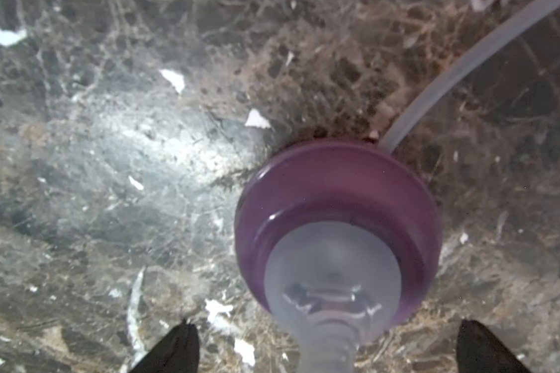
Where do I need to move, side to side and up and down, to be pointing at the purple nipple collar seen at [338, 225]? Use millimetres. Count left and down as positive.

[-4, -29]

